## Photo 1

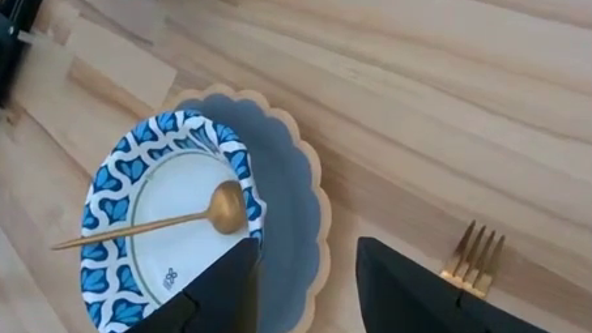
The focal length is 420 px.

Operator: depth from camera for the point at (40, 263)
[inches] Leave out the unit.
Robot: 17.2
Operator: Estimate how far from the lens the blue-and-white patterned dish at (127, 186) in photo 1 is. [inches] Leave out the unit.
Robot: 13.7
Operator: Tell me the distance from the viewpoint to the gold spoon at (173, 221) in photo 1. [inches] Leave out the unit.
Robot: 13.0
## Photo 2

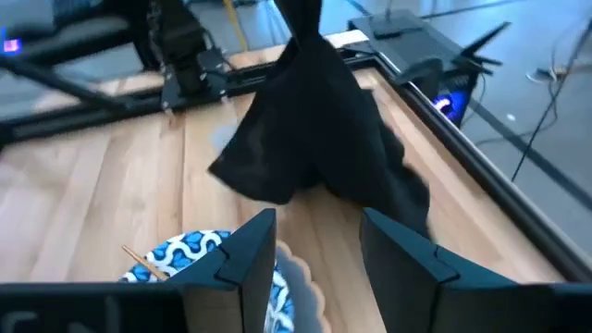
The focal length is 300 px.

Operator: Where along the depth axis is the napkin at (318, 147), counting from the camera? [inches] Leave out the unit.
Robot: 10.4
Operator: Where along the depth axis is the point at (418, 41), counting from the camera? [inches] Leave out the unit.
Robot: 40.0
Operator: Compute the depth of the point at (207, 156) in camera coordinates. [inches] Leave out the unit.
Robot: 18.8
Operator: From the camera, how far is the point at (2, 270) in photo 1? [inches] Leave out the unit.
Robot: 18.7
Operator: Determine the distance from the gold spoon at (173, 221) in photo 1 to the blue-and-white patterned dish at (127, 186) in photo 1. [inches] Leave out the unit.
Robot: 2.2
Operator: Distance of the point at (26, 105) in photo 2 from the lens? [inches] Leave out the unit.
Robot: 24.4
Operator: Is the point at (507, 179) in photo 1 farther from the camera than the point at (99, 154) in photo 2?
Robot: No
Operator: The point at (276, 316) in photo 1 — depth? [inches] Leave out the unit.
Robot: 10.6
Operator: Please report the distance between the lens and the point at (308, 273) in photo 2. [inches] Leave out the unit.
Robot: 12.3
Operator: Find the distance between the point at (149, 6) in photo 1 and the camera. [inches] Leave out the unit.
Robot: 16.7
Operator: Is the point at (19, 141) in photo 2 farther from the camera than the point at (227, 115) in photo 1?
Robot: Yes
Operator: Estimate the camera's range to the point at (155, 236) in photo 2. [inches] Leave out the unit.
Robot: 15.1
